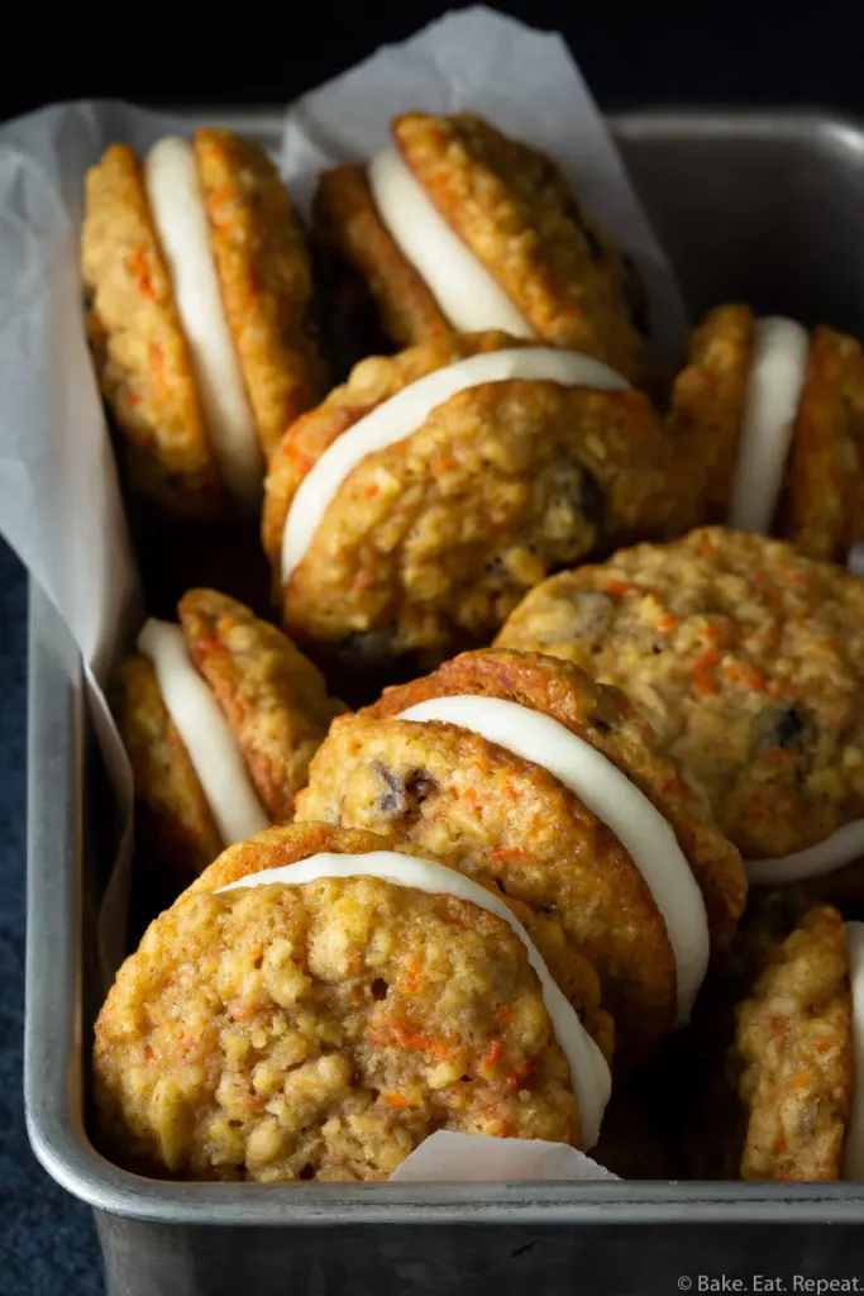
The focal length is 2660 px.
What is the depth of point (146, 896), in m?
0.462
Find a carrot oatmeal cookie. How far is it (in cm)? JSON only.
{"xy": [334, 1019], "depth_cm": 37.0}
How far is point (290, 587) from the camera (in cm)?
46.2
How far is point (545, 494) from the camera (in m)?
0.450
